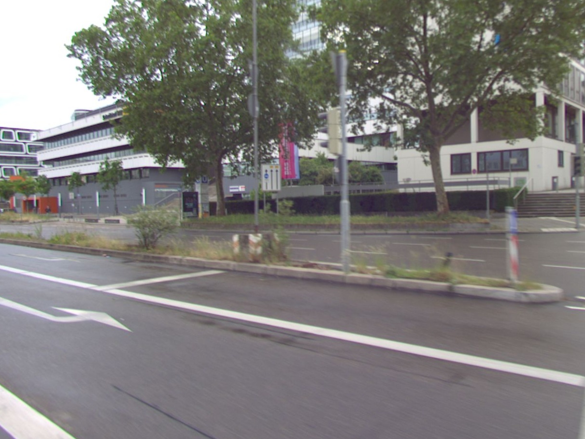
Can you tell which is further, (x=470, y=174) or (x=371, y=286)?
(x=470, y=174)

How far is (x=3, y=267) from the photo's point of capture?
55.2 ft

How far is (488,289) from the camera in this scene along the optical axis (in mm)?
7922

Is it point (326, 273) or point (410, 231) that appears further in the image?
point (410, 231)

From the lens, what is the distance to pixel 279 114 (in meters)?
32.7

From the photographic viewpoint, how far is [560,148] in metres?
36.0

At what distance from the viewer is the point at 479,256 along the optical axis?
1412 cm

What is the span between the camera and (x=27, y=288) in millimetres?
11613

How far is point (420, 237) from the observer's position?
22782mm

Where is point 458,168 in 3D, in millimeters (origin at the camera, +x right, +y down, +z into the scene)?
(13488, -4010, 38065)

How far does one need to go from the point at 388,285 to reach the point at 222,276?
443 centimetres

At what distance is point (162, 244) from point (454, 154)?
29336 mm

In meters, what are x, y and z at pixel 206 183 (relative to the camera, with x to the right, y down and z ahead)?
(-6.96, -2.86, 40.10)

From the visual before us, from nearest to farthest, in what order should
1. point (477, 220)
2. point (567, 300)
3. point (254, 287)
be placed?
point (567, 300)
point (254, 287)
point (477, 220)

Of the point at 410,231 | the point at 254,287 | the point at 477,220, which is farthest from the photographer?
the point at 477,220

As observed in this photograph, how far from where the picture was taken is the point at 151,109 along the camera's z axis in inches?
1195

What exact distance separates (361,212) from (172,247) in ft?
65.8

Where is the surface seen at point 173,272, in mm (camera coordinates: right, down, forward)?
(-3123, 1370, 13168)

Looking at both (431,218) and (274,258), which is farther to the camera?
(431,218)

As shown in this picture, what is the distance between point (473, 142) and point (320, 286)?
31605 mm

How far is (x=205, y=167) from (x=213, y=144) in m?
2.85

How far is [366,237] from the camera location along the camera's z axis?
950 inches

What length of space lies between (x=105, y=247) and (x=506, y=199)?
21132 millimetres
